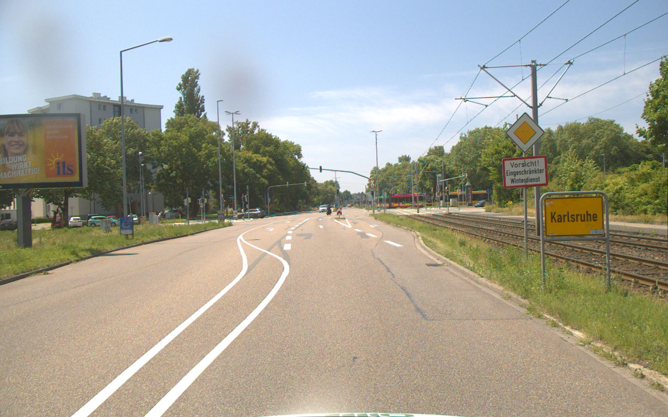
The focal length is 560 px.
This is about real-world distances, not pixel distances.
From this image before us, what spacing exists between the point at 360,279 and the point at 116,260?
36.8 feet

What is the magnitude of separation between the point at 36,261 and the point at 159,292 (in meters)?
8.38

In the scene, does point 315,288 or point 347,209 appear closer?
point 315,288

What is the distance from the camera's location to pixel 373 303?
903 cm

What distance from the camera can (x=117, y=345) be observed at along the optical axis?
6248 mm

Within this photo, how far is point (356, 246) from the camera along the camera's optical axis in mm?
20487

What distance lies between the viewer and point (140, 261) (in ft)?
59.7

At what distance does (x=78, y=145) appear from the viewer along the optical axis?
22561 millimetres

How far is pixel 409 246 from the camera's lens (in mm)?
19954

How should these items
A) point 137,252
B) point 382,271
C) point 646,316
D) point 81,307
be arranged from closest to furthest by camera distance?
point 646,316, point 81,307, point 382,271, point 137,252

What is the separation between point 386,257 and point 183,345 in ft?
34.5

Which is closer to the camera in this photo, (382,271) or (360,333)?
(360,333)

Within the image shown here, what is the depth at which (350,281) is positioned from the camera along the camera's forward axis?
11.5m

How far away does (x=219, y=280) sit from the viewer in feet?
39.6

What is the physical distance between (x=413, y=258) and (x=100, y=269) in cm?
900

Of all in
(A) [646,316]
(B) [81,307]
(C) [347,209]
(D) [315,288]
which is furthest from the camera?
(C) [347,209]

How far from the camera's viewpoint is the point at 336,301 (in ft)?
29.7

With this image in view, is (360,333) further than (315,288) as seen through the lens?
No

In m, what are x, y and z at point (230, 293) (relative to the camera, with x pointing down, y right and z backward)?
(1.51, -1.94, -10.00)

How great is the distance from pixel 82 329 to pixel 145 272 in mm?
7604

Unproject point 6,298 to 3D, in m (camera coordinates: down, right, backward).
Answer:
(1.71, -6.40, -10.79)

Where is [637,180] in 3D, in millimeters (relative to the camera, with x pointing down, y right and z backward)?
(-1560, 20017, -37689)

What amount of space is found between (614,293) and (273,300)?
5.22 meters
